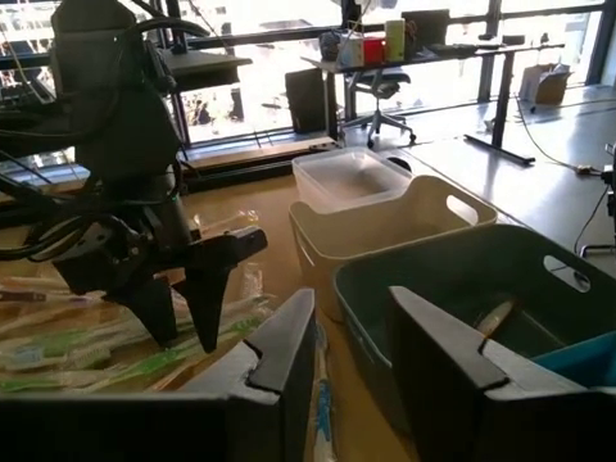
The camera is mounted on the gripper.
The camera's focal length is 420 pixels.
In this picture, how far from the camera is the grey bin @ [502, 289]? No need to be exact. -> 41 cm
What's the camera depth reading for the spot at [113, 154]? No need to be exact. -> 27 cm
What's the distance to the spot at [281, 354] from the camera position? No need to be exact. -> 7 cm
